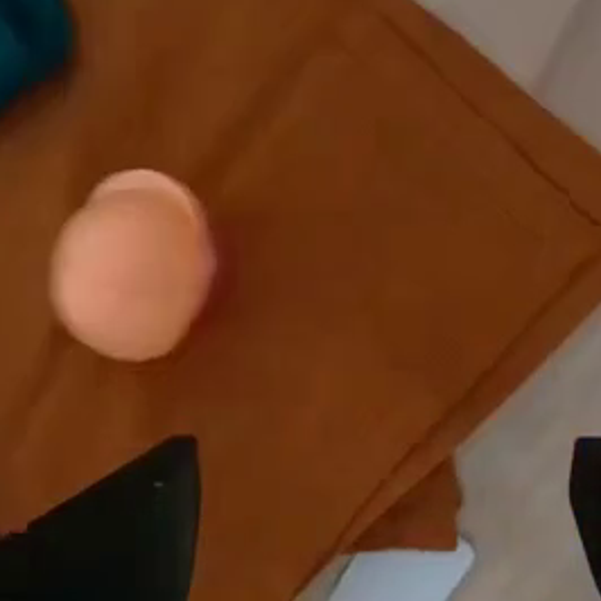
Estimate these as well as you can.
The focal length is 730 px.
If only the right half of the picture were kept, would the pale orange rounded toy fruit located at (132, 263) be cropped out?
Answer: Yes
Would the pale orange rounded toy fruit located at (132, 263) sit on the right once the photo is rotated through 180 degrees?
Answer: Yes
